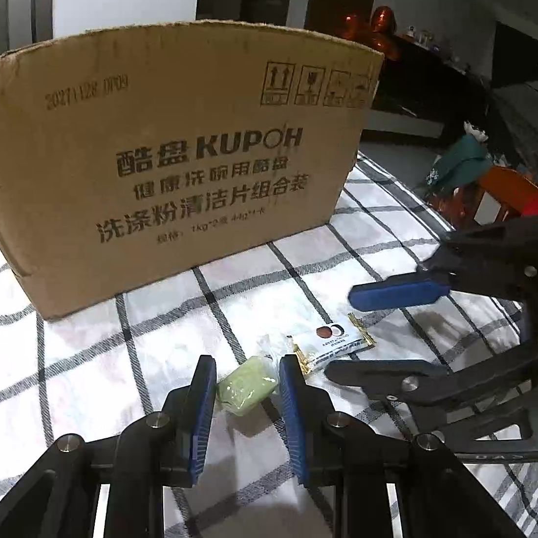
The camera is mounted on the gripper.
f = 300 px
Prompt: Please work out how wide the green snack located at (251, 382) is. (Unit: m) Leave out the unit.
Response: 0.016

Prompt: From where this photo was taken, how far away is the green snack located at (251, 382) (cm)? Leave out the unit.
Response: 11.6

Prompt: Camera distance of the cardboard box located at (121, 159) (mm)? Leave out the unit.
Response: 114

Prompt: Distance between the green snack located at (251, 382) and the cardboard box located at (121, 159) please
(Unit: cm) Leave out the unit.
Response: 10.9

